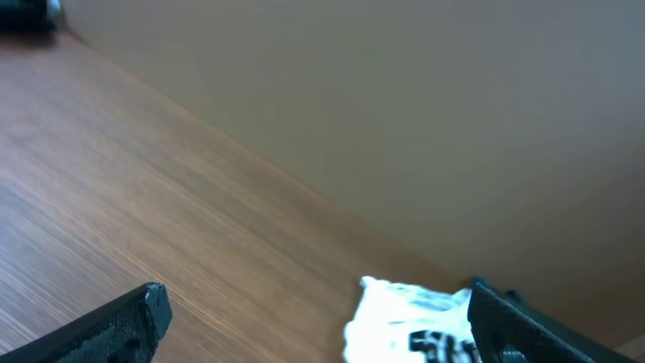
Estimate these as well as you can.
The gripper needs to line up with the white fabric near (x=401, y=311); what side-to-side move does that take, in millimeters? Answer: Right: 108 mm.
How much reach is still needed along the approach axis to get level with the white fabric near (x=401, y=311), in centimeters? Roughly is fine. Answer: 25 cm.
